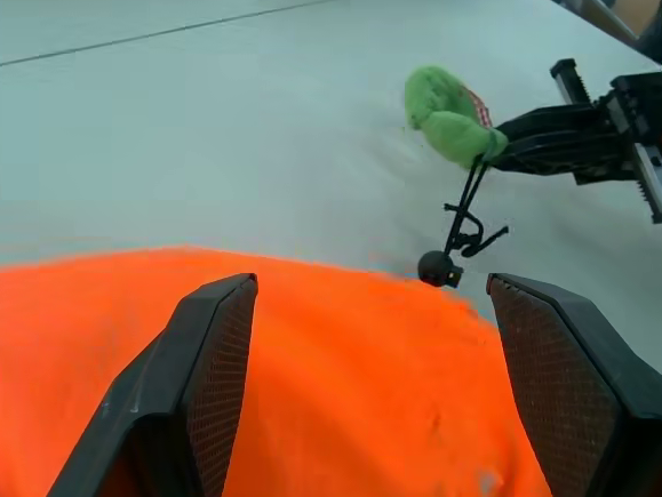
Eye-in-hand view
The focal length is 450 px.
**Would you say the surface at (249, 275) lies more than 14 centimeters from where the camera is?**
No.

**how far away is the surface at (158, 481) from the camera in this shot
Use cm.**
6.2 centimeters.

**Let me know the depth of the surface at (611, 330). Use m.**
0.071 meters.

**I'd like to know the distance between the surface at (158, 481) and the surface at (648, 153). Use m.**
0.265 meters.

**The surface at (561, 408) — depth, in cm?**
7.2 centimeters.

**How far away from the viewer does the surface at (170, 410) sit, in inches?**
2.3 inches.

